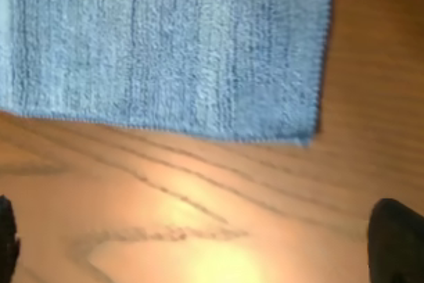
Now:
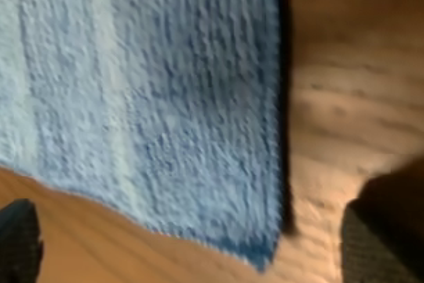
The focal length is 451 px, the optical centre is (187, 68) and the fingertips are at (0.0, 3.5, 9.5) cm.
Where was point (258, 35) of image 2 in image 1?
[319, 18]
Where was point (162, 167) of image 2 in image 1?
[243, 94]
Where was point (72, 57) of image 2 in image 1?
[172, 32]
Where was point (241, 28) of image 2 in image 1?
[311, 14]
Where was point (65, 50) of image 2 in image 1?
[167, 27]
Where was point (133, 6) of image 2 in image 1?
out of view
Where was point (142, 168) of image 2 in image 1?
[228, 95]
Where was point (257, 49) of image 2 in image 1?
[317, 25]
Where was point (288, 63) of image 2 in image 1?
[333, 33]
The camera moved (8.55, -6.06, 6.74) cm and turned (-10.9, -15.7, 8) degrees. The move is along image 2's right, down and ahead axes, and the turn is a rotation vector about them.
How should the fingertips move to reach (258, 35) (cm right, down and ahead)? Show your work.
In image 1: (319, 18)
Lens distortion: small
With the camera's turn undone = (319, 18) rotated by (10.9, 15.7, -8) degrees = (463, -116)
Disparity in x = 463 - 258 = 205 px
Pixels from centre = 463 - 187 = 276 px
Depth = (focal length * move right - pixels from centre * move ahead) / disparity = (451 * 8.55 - 276 * 6.74) / 205 = (3856.05 - 1860.24) / 205 = 1995.81 / 205 = 9.7 cm
Right of the camera = (x - centre x) * depth / focal length = (258 - 187) * 9.7 / 451 = 1.5 cm
Down from the camera = (y - centre y) * depth / focal length = (35 - 68) * 9.7 / 451 = -0.7 cm
From the fingertips = (right, down, depth) - fingertips = (1.5, -0.7, 9.7) - (0.0, 3.5, 9.5) = (1.5, -4.2, 0.2) cm
Between the fingers? no
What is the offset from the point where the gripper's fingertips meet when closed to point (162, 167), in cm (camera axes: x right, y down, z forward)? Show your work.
In image 1: (243, 94)
Lens distortion: small
With the camera's turn undone = (243, 94) rotated by (10.9, 15.7, -8) degrees = (375, -12)
Disparity in x = 375 - 162 = 213 px
Pixels from centre = 375 - 187 = 188 px
Depth = (focal length * move right - pixels from centre * move ahead) / disparity = (451 * 8.55 - 188 * 6.74) / 213 = (3856.05 - 1267.12) / 213 = 2588.93 / 213 = 12.2 cm
Right of the camera = (x - centre x) * depth / focal length = (162 - 187) * 12.2 / 451 = -0.7 cm
Down from the camera = (y - centre y) * depth / focal length = (167 - 68) * 12.2 / 451 = 2.7 cm
From the fingertips = (right, down, depth) - fingertips = (-0.7, 2.7, 12.2) - (0.0, 3.5, 9.5) = (-0.7, -0.8, 2.7) cm
Between the fingers? no
